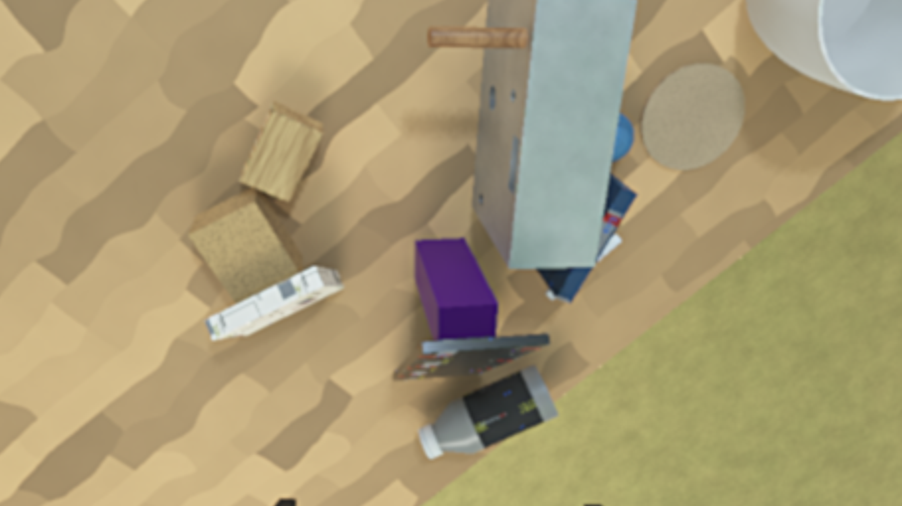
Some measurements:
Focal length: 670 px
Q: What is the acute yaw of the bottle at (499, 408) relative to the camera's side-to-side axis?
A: roughly 22 deg
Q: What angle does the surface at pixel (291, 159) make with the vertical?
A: roughly 90 deg
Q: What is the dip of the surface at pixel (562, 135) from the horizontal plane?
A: roughly 0 deg
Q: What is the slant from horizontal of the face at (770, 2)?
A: roughly 82 deg
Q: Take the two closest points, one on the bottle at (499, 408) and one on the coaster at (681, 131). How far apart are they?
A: roughly 8.6 in
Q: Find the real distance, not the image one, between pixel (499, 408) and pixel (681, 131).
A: roughly 11.6 in
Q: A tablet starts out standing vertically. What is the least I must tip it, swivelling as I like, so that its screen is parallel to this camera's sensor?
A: roughly 62 deg
